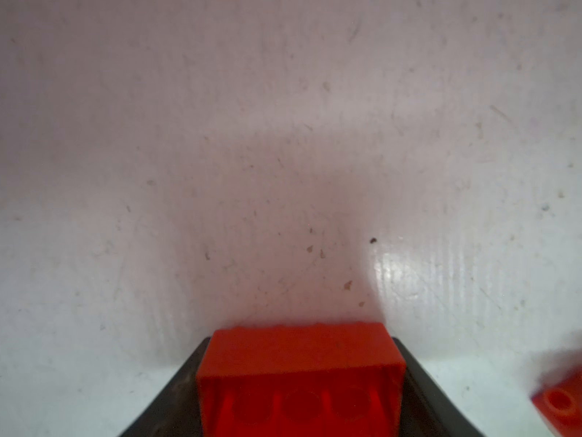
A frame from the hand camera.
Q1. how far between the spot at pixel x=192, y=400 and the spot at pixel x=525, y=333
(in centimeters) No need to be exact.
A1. around 13 cm

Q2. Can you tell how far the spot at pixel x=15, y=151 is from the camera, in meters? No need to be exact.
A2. around 0.08 m

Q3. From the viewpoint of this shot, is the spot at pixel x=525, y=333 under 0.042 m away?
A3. no

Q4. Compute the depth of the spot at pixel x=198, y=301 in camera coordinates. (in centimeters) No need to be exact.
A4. around 10 cm

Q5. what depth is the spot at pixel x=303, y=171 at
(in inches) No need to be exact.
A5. around 3 in

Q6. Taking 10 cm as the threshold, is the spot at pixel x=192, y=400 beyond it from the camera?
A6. no

